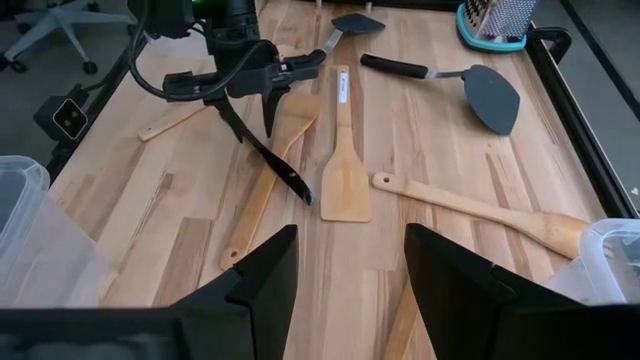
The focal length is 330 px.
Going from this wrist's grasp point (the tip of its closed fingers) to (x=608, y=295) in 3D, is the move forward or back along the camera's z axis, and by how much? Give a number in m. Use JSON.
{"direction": "forward", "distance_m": 0.105}

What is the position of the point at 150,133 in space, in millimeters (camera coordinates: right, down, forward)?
(-254, -67, 466)

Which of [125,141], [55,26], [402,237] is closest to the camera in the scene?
[402,237]

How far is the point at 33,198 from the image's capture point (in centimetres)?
24.2

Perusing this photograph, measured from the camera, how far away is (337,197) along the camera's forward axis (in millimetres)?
420

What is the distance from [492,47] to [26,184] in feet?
2.289

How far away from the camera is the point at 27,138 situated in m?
1.567

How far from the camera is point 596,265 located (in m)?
0.225

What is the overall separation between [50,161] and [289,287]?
19.95 inches

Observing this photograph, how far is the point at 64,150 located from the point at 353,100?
0.425m

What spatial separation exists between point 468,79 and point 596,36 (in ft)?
9.062

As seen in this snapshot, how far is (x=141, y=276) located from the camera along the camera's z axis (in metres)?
0.355

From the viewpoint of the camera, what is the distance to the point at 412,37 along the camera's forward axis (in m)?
0.644

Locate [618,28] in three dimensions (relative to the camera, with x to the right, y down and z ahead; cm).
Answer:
(225.6, -116.9, 247.6)

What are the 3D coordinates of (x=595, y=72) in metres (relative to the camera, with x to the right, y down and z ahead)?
(1.815, -0.724, 2.156)

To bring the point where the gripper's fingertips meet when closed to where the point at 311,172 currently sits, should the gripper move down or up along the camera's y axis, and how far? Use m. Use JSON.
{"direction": "up", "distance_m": 0.029}

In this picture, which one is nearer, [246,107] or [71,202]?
[71,202]

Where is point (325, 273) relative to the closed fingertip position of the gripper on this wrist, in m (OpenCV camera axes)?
(-0.011, 0.087, 0.255)

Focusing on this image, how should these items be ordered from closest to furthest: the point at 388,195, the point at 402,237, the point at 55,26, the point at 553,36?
the point at 402,237 < the point at 388,195 < the point at 553,36 < the point at 55,26

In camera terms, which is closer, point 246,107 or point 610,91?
point 246,107

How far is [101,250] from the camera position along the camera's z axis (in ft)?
1.214

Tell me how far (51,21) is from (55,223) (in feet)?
7.667

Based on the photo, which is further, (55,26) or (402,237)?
(55,26)

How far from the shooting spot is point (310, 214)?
40.8 cm

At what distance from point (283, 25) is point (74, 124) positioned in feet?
1.341

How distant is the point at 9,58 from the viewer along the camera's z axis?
1817mm

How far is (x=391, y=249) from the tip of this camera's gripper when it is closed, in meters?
0.290
